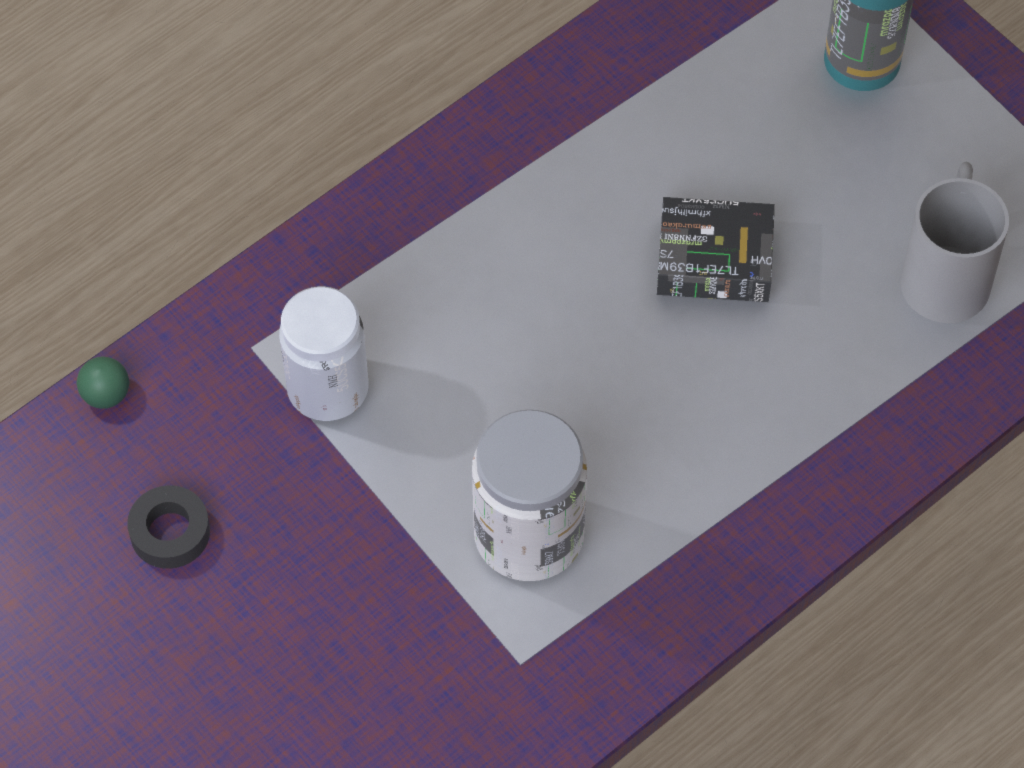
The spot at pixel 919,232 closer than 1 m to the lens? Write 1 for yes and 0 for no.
0
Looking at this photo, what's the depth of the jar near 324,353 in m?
2.13 m.
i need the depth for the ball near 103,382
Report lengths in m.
The ball near 103,382 sits about 2.20 m away.
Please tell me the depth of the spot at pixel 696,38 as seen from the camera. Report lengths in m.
Approximately 2.40 m.
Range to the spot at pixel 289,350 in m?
2.15 m, roughly.
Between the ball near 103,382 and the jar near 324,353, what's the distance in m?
Close to 0.18 m.
